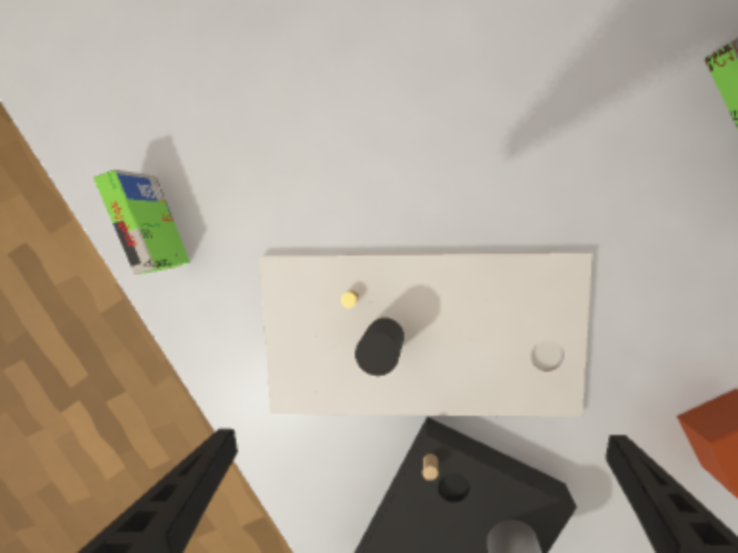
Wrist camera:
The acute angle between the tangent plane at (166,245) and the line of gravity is 0°.
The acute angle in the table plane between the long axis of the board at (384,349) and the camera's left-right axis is 1°.
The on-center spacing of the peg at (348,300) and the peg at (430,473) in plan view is 10.5 cm.
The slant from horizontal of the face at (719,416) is 90°.
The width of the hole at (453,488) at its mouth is 1.9 cm.
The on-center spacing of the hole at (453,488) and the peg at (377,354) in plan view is 9.7 cm.
